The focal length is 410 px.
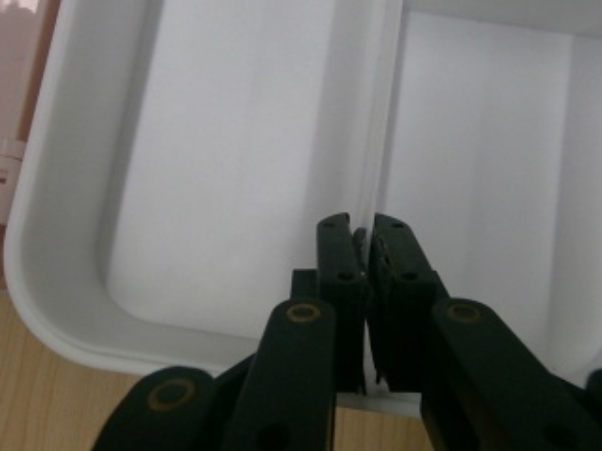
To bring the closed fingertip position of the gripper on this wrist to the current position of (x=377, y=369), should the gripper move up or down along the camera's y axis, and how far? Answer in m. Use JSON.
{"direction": "down", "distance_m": 0.023}

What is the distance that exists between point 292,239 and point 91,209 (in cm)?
8.6

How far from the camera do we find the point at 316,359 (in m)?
0.06

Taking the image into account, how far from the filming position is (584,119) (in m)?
0.19

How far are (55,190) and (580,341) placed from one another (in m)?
0.22

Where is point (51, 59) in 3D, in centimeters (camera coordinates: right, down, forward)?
(-8.0, -5.4, 13.5)

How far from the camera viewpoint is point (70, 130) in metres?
0.15

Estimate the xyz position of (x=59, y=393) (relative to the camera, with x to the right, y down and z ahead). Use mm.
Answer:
(-127, 89, 218)

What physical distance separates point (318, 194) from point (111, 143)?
0.09 meters

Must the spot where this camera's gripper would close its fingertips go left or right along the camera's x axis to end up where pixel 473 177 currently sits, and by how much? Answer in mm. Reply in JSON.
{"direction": "right", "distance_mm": 66}

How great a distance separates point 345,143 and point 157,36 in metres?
0.10

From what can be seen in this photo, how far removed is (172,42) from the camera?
0.647 feet

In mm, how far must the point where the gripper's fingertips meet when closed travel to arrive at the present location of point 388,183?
83

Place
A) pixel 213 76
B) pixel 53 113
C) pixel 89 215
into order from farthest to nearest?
pixel 213 76
pixel 89 215
pixel 53 113

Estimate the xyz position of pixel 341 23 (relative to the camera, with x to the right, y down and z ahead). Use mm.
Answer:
(20, -98, 196)

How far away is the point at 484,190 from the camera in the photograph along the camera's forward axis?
0.612ft

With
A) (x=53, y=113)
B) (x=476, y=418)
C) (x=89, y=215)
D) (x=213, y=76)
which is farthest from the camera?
(x=213, y=76)

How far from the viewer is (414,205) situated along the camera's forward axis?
0.19 meters

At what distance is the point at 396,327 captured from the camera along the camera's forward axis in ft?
0.26

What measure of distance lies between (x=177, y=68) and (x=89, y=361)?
139 millimetres

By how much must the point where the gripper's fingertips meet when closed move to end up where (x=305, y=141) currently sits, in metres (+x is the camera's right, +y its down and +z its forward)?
(-0.012, -0.046, 0.076)

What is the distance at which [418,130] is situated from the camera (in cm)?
19.0

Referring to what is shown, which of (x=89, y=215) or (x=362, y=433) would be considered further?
(x=362, y=433)

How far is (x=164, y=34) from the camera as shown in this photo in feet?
0.65

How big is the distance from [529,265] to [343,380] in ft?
0.46

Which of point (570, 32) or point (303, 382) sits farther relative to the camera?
point (570, 32)
